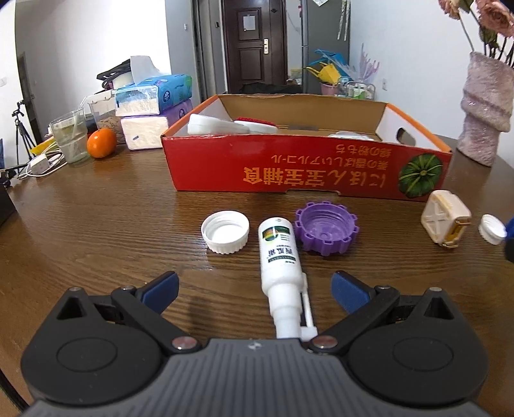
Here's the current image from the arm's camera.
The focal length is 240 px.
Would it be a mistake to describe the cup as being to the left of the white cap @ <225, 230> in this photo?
No

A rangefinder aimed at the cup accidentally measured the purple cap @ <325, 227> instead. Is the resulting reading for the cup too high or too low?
Too low

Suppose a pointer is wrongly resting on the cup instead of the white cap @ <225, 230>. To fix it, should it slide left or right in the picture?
Right

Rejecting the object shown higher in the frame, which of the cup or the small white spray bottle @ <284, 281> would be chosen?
The small white spray bottle

